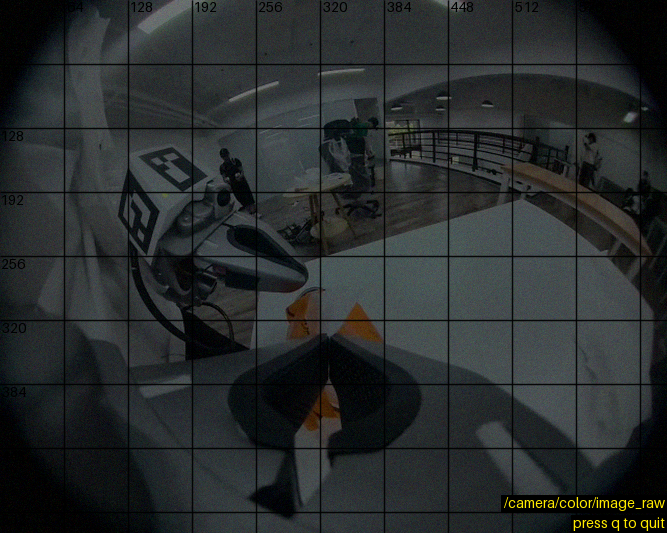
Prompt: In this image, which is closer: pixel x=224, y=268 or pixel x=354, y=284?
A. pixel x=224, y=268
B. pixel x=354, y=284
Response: A

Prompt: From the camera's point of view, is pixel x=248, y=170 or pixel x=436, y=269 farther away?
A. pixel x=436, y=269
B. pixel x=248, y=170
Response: B

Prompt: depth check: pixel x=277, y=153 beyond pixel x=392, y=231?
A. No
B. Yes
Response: B

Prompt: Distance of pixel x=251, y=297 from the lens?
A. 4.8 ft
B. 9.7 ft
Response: A

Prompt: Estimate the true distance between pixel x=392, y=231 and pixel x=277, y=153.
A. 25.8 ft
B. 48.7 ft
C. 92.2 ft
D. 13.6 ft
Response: D

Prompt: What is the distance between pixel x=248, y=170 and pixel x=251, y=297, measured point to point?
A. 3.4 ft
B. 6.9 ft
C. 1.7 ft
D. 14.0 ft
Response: D

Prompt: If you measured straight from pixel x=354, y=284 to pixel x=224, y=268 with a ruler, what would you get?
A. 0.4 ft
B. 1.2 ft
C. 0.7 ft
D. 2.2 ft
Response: C

